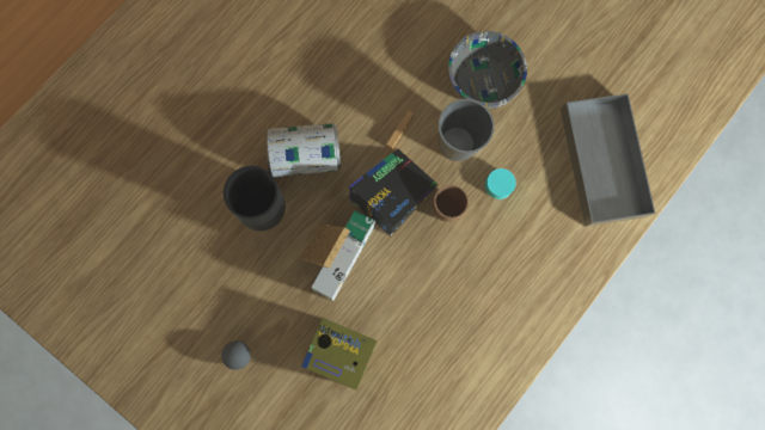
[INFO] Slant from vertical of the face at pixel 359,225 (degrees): 90
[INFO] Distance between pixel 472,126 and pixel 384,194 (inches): 7.5
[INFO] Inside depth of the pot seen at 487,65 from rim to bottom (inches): 2.0
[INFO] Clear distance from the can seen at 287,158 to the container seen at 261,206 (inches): 0.3
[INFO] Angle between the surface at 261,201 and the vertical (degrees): 90
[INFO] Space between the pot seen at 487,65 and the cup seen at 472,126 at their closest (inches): 0.8
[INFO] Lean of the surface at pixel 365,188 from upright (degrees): 50
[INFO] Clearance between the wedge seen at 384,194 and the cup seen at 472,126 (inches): 1.6
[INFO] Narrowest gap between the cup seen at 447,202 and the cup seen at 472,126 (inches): 1.8
